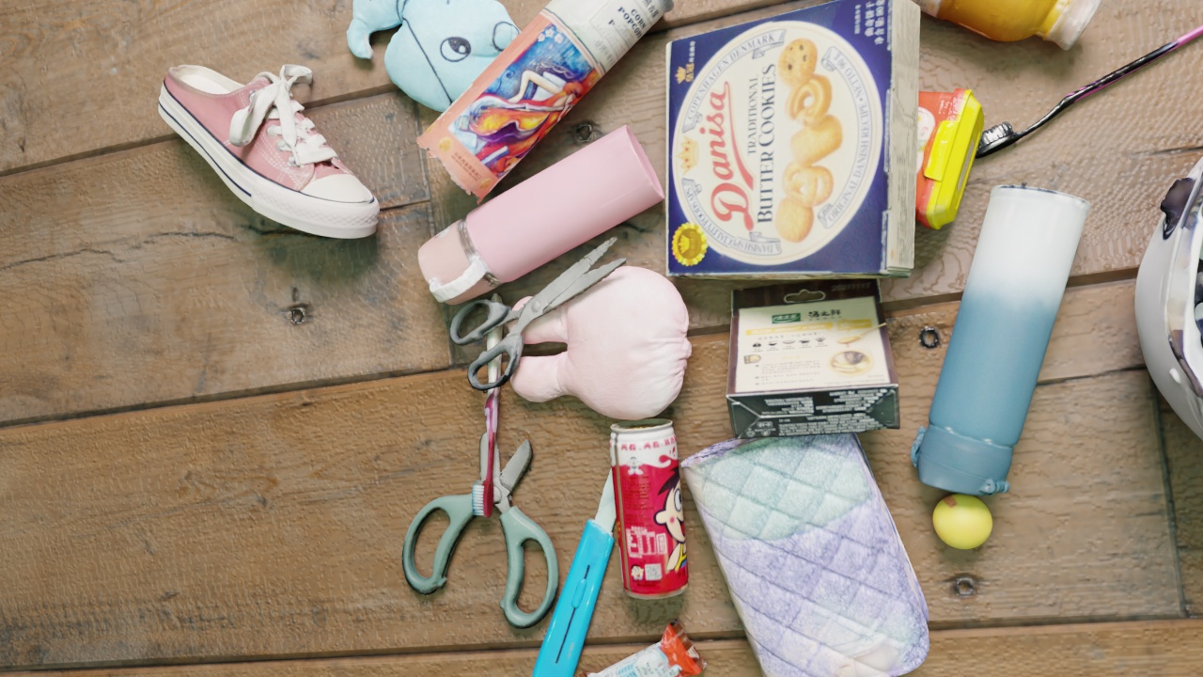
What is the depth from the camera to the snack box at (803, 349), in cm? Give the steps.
Opposite edges: (727, 377), (897, 377)
Actual size across the view ≈ 12.4 cm
Size in the image = 897 - 727 = 170 px
Focal length ≈ 860 px
Depth = focal length × actual size / size in the image = 860 × 12.4 / 170 = 62.7 cm
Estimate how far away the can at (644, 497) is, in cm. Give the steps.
Opposite edges: (642, 419), (659, 598)
Actual size across the view ≈ 14.2 cm
Size in the image = √((659 - 642)² + (598 - 419)²) = 180 px
Depth = focal length × actual size / size in the image = 860 × 14.2 / 180 = 67.8 cm
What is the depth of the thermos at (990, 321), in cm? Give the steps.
Opposite edges: (1040, 188), (953, 493)
Actual size across the view ≈ 22.4 cm
Size in the image = √((1040 - 953)² + (493 - 188)²) = 317 px
Depth = focal length × actual size / size in the image = 860 × 22.4 / 317 = 60.8 cm
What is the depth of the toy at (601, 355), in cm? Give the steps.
Opposite edges: (523, 341), (689, 341)
Actual size across the view ≈ 13.2 cm
Size in the image = 689 - 523 = 166 px
Depth = focal length × actual size / size in the image = 860 × 13.2 / 166 = 68.4 cm
